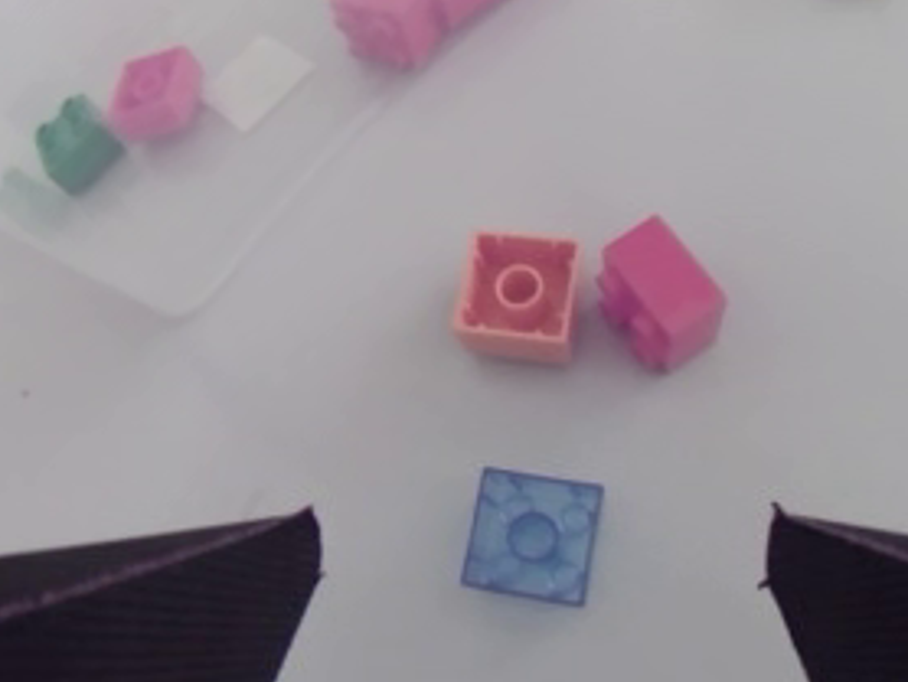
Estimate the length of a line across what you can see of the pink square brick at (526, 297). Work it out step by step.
Actual size ≈ 3.2 cm
Edge pixels: (460, 291), (574, 303)
Size in pixels = √((574 − 460)² + (303 − 291)²) = 115 px
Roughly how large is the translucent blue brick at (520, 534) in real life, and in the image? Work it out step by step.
Actual size ≈ 3.1 cm
Edge pixels: (474, 527), (593, 547)
Size in pixels = √((593 − 474)² + (547 − 527)²) = 121 px
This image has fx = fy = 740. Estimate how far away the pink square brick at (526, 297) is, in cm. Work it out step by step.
Depth = focal length × actual size ÷ size in pixels = 740 × 3.2 ÷ 115 = 20.6 cm
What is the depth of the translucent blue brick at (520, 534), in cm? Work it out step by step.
Depth = focal length × actual size ÷ size in pixels = 740 × 3.1 ÷ 121 = 19.0 cm
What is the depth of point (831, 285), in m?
0.218
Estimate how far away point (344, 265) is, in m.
0.241
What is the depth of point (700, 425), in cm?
20.8
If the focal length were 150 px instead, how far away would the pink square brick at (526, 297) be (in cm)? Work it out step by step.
Depth = focal length × actual size ÷ size in pixels = 150 × 3.2 ÷ 115 = 4.2 cm
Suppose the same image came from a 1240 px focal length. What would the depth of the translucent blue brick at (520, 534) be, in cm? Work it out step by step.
Depth = focal length × actual size ÷ size in pixels = 1240 × 3.1 ÷ 121 = 31.8 cm
